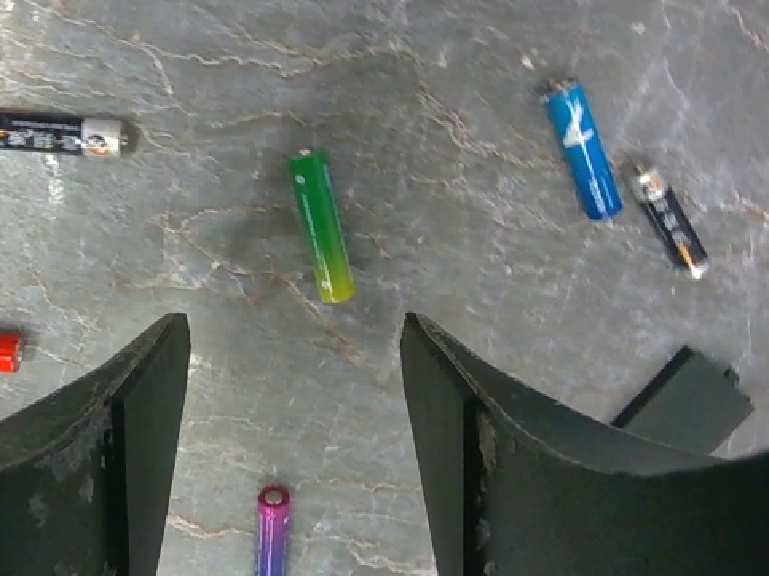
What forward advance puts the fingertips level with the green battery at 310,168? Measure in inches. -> 1.6 inches from the fingertips.
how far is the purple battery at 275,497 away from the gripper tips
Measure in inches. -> The fingertips are 3.1 inches from the purple battery at 275,497.
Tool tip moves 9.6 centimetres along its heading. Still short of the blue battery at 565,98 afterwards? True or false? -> false
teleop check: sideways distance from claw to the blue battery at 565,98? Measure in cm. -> 7.5 centimetres to the right, approximately.
